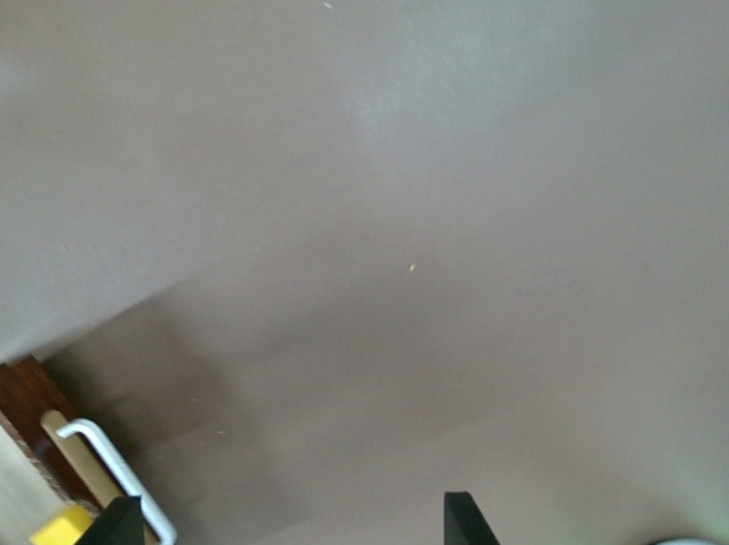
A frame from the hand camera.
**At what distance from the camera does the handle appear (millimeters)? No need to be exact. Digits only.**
505

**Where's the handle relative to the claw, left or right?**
left

